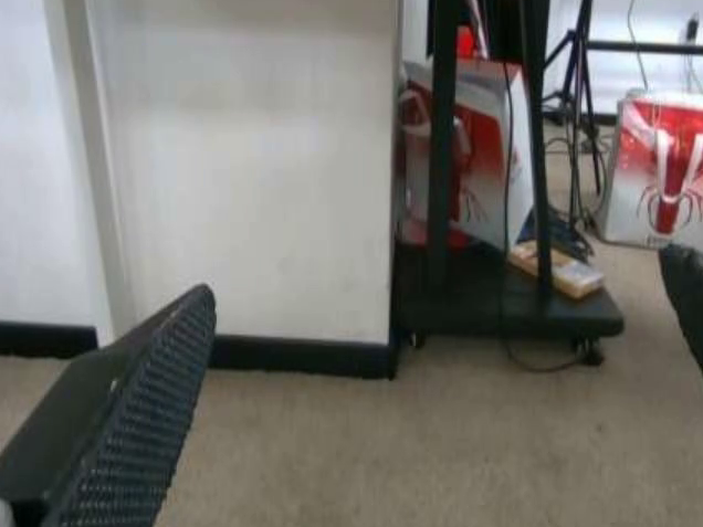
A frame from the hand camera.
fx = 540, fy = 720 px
Figure out the depth difference between the surface at column 523, row 491 and the closer surface at column 54, row 450
Answer:
0.640 m.
From this vantage point, how far off is the surface at column 238, row 382?
Answer:
0.917 m.
Depth to the surface at column 349, row 438, please.
Answer:
0.805 m.
Let me know the depth of the surface at column 60, row 174.
Answer:
0.883 m.
How far does the surface at column 0, row 432 lie from the point of view of this shot?
Answer:
0.836 m.
Camera-to-surface at column 198, row 265 range?
Answer:
0.901 m.
